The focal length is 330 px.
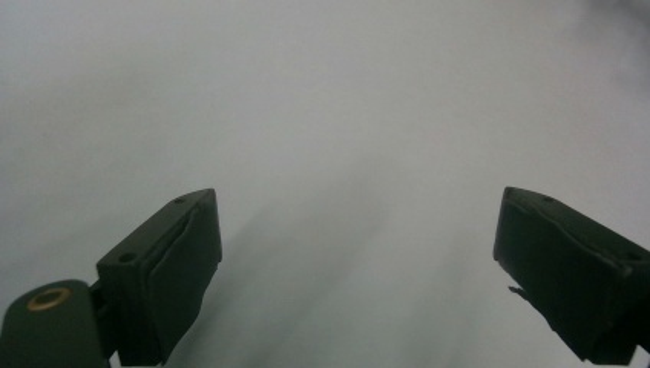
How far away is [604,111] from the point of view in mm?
222

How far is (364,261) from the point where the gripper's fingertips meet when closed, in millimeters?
35

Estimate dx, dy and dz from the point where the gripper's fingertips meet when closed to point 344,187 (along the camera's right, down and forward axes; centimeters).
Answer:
(-0.1, -0.6, 3.5)

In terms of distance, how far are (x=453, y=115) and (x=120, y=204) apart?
165mm

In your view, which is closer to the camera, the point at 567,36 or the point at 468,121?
the point at 468,121

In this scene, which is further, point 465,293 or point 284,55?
point 284,55

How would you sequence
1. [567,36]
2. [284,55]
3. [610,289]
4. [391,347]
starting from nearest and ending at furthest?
[610,289], [391,347], [284,55], [567,36]

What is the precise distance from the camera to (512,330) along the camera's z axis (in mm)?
142

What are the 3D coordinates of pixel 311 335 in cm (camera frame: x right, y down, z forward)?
(-0.5, 5.5, 12.1)

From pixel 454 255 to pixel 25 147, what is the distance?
6.93 inches

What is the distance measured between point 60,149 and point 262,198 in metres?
0.077

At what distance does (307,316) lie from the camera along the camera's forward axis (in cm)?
12.3

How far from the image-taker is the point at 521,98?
8.05 inches

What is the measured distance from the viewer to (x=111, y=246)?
0.115m

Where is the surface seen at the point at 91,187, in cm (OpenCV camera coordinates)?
(-8.6, 0.1, 12.1)

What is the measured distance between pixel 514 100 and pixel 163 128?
19.6 centimetres

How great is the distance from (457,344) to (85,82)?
18.6 centimetres

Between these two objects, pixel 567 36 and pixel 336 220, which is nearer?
pixel 336 220

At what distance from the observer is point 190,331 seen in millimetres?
111

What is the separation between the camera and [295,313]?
0.122m

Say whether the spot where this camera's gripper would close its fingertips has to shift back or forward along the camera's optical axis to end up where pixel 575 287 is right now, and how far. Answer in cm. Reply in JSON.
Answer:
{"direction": "back", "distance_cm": 4.5}

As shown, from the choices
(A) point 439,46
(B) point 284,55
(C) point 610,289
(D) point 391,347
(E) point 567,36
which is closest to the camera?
(C) point 610,289

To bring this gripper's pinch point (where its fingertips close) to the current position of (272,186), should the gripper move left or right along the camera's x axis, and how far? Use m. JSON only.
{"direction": "left", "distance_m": 0.032}

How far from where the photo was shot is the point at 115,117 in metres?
0.134

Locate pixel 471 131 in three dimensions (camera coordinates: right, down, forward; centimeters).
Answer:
(8.0, -2.9, 18.2)

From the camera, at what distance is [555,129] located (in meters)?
0.202

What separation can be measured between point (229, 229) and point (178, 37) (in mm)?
97
